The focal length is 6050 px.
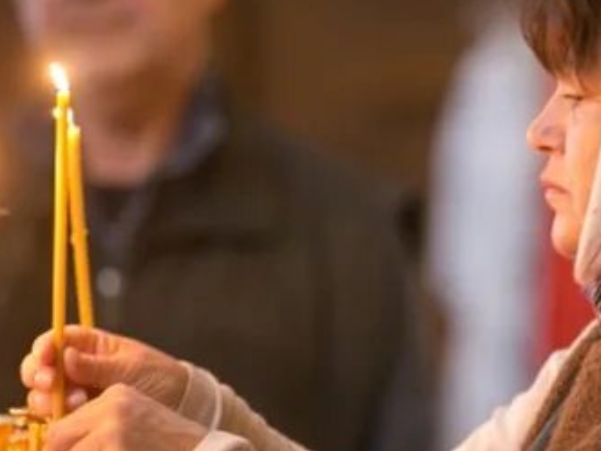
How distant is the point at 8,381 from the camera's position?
5846 millimetres

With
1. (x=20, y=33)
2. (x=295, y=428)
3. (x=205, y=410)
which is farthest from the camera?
(x=20, y=33)

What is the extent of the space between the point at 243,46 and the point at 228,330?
7.48 metres

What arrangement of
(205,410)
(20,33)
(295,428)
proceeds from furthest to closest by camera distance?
(20,33)
(295,428)
(205,410)

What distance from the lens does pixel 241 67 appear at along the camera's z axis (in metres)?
14.0

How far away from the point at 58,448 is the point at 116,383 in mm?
282

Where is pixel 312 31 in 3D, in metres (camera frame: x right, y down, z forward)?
(0.03, -0.45, 14.20)

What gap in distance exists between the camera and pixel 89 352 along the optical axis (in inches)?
167

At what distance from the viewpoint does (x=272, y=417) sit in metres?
6.50

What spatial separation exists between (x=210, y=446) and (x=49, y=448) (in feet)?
0.37

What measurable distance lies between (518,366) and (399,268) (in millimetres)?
4025

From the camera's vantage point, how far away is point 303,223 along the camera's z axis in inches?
271

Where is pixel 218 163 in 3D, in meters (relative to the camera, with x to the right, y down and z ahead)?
(-0.09, -0.07, 6.89)

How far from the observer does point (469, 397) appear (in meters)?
11.3

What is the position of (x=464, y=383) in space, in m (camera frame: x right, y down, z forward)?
(0.31, 0.29, 11.31)

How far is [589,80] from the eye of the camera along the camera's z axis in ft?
14.1

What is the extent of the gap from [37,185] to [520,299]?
13.6 feet

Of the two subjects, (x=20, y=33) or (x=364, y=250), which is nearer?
(x=364, y=250)

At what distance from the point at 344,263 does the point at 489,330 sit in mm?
4171

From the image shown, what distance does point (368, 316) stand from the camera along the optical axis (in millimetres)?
6811

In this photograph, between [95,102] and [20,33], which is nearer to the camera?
[95,102]

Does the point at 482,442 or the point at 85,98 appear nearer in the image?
the point at 482,442

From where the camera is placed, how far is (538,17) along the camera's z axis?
170 inches
